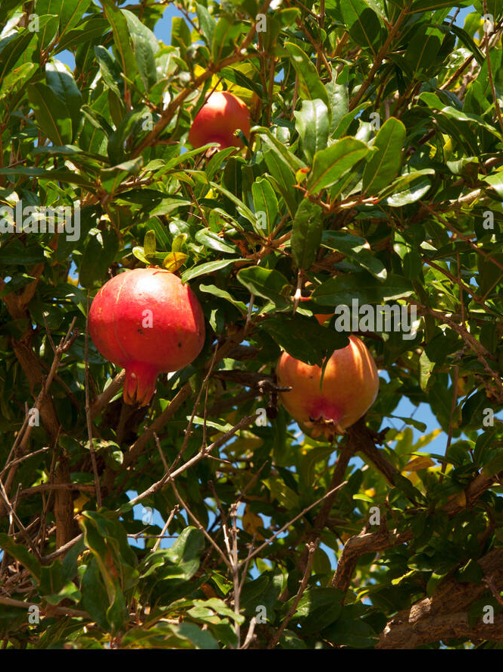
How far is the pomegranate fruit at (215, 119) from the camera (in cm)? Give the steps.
Endpoints: (190, 128), (250, 128)
Physical size: about 16.0 cm
Size in the image = 250 - 190 = 60 px
Focal length: about 940 px
Distance = focal length * physical size / size in the image = 940 * 16.0 / 60 = 250.7 cm
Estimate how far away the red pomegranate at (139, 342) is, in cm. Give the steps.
Endpoints: (121, 272), (173, 372)
Physical size: about 22.1 cm
Size in the image = sqrt((173 - 121)^2 + (372 - 272)^2) = 113 px
Distance = focal length * physical size / size in the image = 940 * 22.1 / 113 = 183.8 cm
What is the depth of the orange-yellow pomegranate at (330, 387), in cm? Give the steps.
Endpoints: (277, 380), (378, 380)
Physical size: about 24.5 cm
Size in the image = 378 - 277 = 101 px
Distance = focal length * physical size / size in the image = 940 * 24.5 / 101 = 228.0 cm
